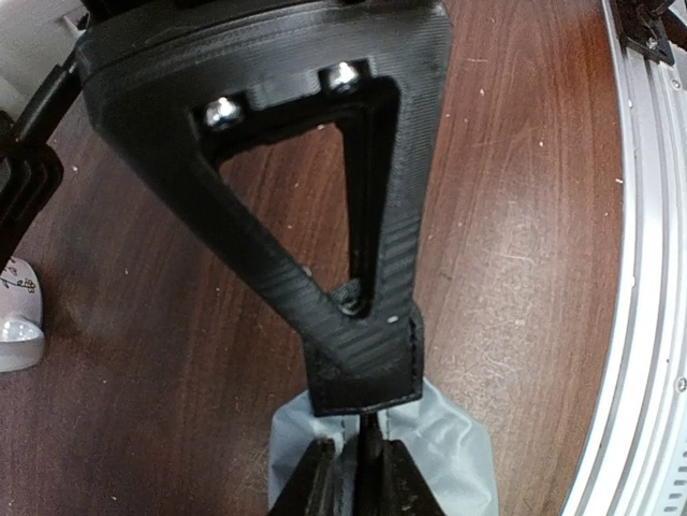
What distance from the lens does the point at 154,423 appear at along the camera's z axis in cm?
19.0

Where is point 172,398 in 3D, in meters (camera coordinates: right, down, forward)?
(-0.111, 0.079, 0.193)

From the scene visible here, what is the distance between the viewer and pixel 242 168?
0.716 ft

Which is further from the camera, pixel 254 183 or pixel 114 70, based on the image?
pixel 254 183

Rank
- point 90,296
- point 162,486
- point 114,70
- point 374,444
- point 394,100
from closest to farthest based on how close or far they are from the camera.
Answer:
1. point 114,70
2. point 394,100
3. point 374,444
4. point 162,486
5. point 90,296

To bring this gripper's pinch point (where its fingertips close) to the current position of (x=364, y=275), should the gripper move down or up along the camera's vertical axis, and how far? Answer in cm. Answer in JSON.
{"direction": "up", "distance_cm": 5.1}

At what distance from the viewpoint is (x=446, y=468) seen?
0.10 m

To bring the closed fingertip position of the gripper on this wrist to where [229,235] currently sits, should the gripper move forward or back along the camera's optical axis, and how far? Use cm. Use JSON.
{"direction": "back", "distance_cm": 3.5}

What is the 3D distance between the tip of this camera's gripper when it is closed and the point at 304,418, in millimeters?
19

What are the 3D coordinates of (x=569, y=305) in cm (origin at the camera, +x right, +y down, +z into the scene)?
(13.4, 2.3, 19.6)

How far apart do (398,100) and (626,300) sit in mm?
227

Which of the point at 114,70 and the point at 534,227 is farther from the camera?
the point at 534,227

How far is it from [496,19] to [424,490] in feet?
1.07

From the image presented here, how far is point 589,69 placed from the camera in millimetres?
229

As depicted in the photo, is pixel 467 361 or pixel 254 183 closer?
pixel 467 361

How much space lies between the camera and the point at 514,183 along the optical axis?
0.21 metres

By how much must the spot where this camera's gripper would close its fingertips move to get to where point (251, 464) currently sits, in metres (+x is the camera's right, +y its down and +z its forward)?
(-0.060, 0.061, 0.092)

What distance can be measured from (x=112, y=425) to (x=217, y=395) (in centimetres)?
8.7

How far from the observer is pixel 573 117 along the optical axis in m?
0.22

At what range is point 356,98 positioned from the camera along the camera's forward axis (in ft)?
0.21

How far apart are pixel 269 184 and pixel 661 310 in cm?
28.2

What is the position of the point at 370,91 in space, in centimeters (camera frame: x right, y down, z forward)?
(0.3, -3.2, 6.1)

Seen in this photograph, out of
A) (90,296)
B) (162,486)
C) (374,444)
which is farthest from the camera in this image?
(90,296)

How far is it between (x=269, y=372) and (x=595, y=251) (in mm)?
218

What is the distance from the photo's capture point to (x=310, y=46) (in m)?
0.05

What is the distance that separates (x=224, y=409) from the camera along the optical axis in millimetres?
191
